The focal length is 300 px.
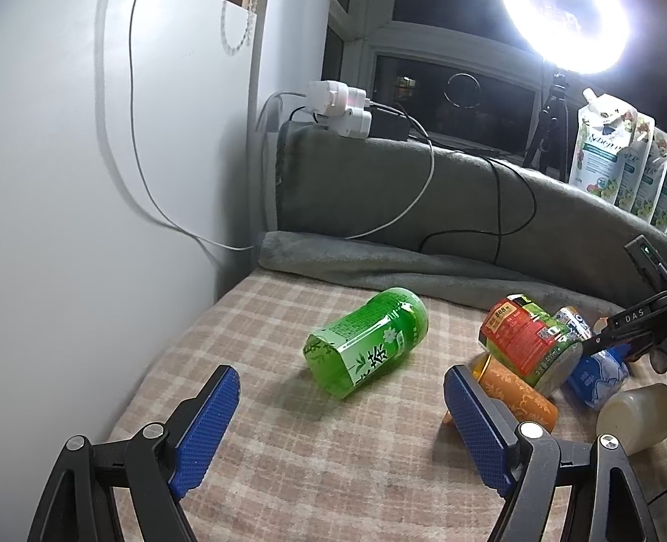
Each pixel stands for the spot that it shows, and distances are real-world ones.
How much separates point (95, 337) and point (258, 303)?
201 mm

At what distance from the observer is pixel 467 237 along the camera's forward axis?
399 mm

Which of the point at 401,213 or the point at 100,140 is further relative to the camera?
the point at 401,213

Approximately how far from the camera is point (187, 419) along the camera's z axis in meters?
0.076

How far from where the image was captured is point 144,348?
0.290 metres

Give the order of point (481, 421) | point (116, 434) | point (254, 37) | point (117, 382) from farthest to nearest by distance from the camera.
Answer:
point (254, 37)
point (117, 382)
point (116, 434)
point (481, 421)

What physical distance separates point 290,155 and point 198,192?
142 millimetres

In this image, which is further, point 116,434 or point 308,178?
point 308,178

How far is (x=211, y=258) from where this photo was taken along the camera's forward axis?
1.350ft

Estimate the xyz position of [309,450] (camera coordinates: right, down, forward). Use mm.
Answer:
(-19, 136, 201)

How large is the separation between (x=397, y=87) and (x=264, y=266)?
3.194ft

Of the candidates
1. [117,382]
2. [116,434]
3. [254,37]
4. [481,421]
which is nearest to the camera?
[481,421]

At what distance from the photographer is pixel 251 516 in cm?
14.7

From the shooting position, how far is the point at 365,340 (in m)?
0.240

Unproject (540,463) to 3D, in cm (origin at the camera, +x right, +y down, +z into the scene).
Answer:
(5.2, 4.8, 5.1)

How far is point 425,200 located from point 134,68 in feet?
1.262

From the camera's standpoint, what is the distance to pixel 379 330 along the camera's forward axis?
0.252m

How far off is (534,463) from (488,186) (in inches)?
15.10

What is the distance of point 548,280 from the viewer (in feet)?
1.271

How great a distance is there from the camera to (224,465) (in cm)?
17.9

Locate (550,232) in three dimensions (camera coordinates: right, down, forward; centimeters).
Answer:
(31.5, -6.1, 35.7)

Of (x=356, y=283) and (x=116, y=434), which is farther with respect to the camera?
(x=356, y=283)

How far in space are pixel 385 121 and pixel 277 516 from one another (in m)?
0.447
